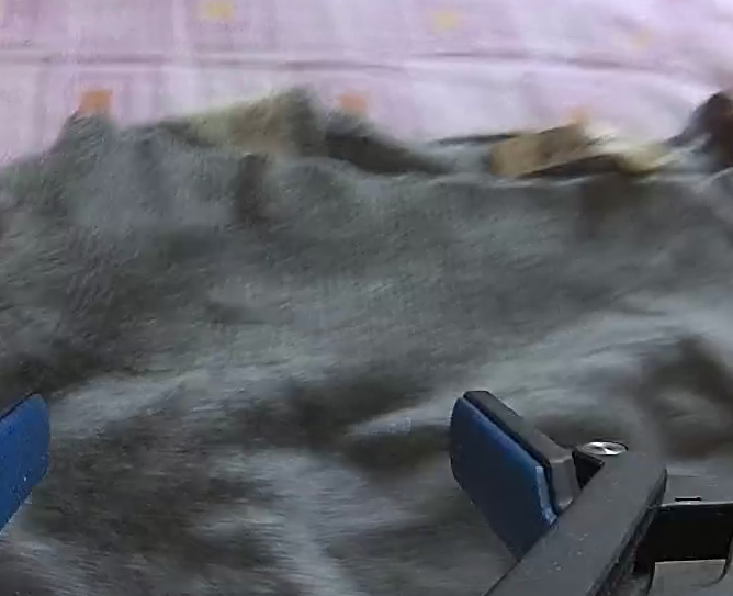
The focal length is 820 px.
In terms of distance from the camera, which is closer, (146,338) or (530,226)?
(146,338)

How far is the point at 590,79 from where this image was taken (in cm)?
28.3

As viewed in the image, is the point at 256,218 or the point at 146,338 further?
the point at 256,218

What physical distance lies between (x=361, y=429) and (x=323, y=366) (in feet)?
0.06

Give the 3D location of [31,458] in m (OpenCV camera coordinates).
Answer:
(-0.053, 0.027, 0.122)

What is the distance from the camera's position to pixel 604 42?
29.6 cm

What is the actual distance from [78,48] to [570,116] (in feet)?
0.55

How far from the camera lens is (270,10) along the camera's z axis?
26.7 centimetres

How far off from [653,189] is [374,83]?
98 millimetres

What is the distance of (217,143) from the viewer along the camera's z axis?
224mm

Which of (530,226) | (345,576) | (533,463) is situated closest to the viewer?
(533,463)

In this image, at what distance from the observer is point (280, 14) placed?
26.8 cm

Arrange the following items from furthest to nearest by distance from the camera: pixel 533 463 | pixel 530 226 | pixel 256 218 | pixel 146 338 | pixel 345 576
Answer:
pixel 530 226
pixel 256 218
pixel 146 338
pixel 345 576
pixel 533 463

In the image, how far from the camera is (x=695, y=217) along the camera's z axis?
25.6cm

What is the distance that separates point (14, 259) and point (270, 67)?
10.9 cm

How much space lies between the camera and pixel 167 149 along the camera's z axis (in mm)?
220

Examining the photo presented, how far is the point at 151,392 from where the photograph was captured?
0.18m

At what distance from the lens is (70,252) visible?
0.20 m

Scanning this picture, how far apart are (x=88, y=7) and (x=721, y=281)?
0.749 ft

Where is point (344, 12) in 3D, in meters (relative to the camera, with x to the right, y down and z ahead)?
(-0.006, -0.099, 0.274)

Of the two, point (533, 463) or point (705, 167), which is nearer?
point (533, 463)

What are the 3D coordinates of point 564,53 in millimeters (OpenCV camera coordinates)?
(75, -88, 288)

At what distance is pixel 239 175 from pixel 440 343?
71 mm
